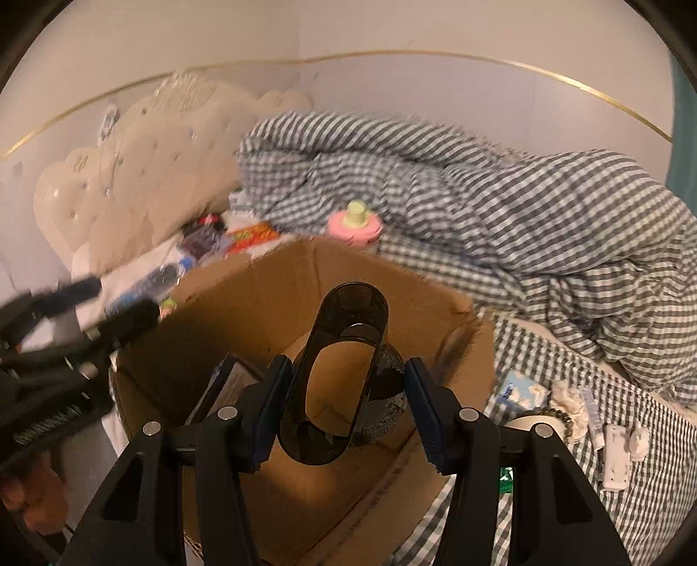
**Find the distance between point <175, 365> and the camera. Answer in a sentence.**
The z-distance from the camera to point <175, 365> is 23.1 cm.

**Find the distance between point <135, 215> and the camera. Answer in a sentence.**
The z-distance from the camera to point <135, 215> is 57.6 cm.

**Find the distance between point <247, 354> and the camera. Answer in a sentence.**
The z-distance from the camera to point <247, 354> is 31.5 cm.

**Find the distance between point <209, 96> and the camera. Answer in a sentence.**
The z-distance from the camera to point <209, 96> is 89.9 cm.

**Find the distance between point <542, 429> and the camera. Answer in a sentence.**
The z-distance from the camera to point <542, 429> is 6.5 cm.

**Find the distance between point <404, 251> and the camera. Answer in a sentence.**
The z-distance from the camera to point <404, 251> is 47.9 cm.

